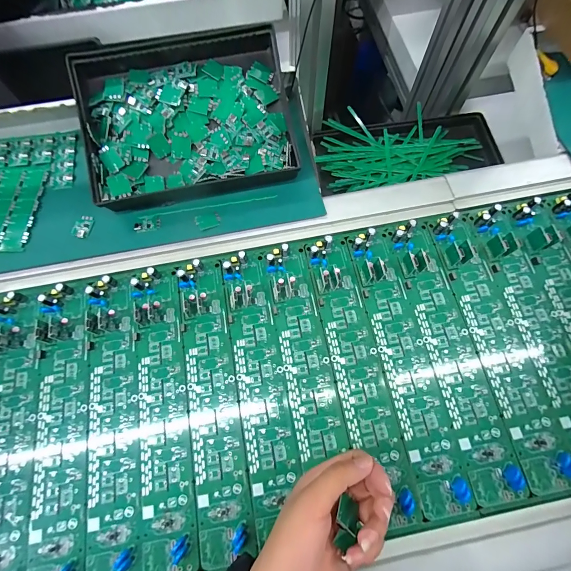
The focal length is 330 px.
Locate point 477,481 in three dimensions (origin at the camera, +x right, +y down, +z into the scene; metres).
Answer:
(0.171, 0.175, 0.292)

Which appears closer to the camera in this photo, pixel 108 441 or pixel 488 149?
pixel 108 441

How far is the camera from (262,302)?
13.89 inches

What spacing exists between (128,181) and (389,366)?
344 mm

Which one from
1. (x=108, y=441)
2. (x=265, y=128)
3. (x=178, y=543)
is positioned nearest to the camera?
(x=178, y=543)

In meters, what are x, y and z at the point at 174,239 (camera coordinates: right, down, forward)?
(-0.124, -0.051, 0.366)

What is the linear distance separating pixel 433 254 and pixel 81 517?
428 millimetres

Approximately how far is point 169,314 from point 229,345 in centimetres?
7.4

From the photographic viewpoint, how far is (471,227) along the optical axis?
0.38 meters

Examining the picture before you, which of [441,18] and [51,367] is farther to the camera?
[441,18]

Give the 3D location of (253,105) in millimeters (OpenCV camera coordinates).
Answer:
(-38, -211, 385)

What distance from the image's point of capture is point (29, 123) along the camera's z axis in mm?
402

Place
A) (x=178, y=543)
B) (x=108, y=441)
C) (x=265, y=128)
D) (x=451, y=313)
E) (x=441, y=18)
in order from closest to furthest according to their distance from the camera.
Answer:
(x=178, y=543) < (x=108, y=441) < (x=451, y=313) < (x=265, y=128) < (x=441, y=18)

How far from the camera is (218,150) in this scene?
37.7 centimetres

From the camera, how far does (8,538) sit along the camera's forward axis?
28.6 centimetres

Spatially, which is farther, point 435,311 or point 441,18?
point 441,18

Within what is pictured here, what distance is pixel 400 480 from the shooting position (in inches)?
11.52

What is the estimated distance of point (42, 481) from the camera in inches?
11.80

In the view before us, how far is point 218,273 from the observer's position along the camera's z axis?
0.37 metres

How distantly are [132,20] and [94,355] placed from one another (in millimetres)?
458

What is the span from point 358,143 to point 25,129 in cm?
46.5

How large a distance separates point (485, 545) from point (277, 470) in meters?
0.18

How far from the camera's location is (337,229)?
373 mm
